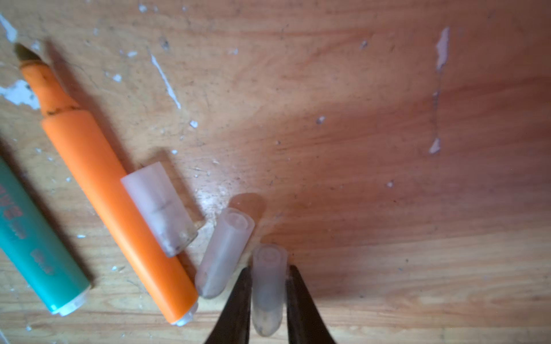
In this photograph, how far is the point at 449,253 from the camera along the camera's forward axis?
8.8 cm

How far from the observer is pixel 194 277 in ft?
0.330

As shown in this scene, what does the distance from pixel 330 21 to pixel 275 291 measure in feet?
0.337

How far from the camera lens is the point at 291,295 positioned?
77 mm

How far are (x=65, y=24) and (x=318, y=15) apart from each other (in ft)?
0.319

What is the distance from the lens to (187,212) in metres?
0.092

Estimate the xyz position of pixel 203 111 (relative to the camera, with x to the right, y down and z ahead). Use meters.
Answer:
(-0.027, -0.021, 0.080)

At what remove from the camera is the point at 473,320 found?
96 mm

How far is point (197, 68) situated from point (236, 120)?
0.023 metres

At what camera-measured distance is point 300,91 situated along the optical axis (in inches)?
2.98

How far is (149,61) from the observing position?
0.250ft

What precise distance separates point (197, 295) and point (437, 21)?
148mm

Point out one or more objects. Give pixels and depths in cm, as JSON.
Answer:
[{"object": "loose cap", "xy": [268, 291], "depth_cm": 8.3}]

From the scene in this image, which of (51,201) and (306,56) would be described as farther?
(51,201)

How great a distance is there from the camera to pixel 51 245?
9.4 cm

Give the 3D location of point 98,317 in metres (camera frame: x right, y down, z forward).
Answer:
(-0.099, 0.083, 0.112)
